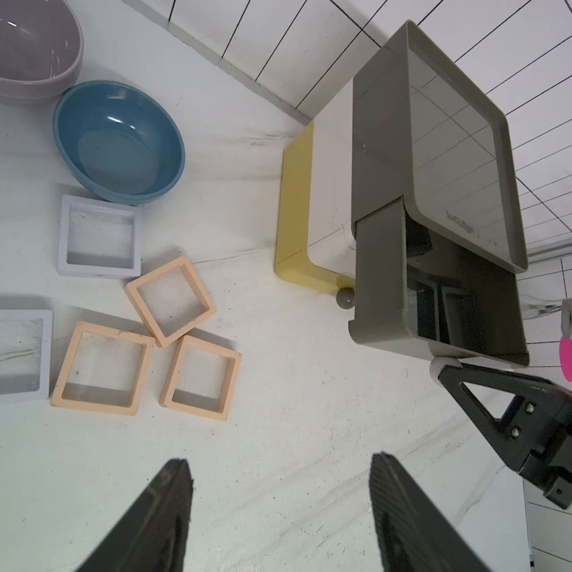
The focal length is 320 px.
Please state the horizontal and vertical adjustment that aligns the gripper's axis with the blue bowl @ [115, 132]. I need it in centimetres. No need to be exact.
left by 17, up by 7
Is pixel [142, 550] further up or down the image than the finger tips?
down
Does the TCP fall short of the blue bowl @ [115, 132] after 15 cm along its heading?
yes
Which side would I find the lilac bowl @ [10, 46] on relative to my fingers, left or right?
left
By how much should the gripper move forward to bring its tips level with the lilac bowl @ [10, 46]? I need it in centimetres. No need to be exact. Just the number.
30
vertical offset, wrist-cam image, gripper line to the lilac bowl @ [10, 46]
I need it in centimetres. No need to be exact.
up by 14
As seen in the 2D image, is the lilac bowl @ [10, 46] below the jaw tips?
no
